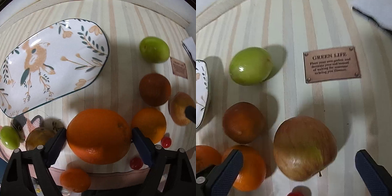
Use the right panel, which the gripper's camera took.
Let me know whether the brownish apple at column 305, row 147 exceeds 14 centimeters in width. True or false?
false

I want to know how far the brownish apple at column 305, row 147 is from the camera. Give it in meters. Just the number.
0.114

